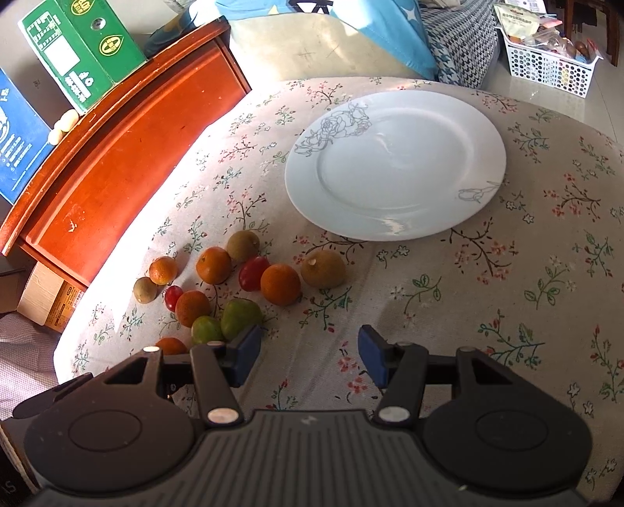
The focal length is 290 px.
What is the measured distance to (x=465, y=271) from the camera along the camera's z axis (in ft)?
0.579

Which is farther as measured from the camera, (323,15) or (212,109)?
(212,109)

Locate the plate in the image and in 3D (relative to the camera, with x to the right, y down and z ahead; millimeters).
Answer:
[394, 215], at (66, -35, 211)

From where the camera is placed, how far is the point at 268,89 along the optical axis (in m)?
0.426

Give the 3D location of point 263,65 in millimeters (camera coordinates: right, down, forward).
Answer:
(-76, -338, 413)

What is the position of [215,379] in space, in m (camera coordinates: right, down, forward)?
(-0.025, 0.032, 0.072)

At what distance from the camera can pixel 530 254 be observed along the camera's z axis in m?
0.161

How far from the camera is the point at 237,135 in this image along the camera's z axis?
0.380 meters

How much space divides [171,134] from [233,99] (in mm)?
136

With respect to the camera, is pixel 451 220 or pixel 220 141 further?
pixel 220 141

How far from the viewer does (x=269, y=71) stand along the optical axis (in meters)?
0.421

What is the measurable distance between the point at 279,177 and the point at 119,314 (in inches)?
9.54

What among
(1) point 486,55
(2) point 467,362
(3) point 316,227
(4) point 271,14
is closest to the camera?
(2) point 467,362

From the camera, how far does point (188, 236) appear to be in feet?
1.002

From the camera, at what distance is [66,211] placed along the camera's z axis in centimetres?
29.8

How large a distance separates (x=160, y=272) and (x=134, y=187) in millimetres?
206

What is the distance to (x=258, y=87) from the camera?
455 mm

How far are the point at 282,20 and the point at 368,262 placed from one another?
0.373 metres
